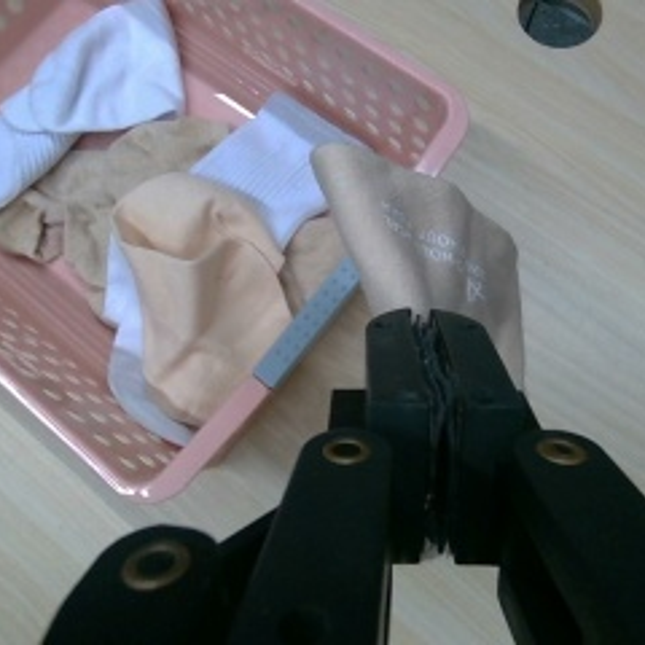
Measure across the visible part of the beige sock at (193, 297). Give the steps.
True size ≈ 6.7 cm
Opposite edges: (142, 308), (279, 280)
Size in the image = sqrt((279 - 142)^2 + (308 - 280)^2) = 140 px
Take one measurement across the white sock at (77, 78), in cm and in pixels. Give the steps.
True size ≈ 10.1 cm
Opposite edges: (8, 98), (176, 50)
Size in the image = sqrt((176 - 8)^2 + (98 - 50)^2) = 175 px
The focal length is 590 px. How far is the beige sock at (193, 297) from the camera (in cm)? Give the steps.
Depth = focal length * true size / size in the image = 590 * 6.7 / 140 = 28.2 cm
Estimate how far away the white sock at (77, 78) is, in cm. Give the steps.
Depth = focal length * true size / size in the image = 590 * 10.1 / 175 = 34.1 cm
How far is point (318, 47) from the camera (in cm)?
28.4
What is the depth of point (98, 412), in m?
0.263
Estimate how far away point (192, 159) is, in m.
0.325
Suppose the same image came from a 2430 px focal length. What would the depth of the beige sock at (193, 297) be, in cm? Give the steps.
Depth = focal length * true size / size in the image = 2430 * 6.7 / 140 = 116.3 cm
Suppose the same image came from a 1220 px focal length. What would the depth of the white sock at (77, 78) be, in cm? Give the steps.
Depth = focal length * true size / size in the image = 1220 * 10.1 / 175 = 70.4 cm
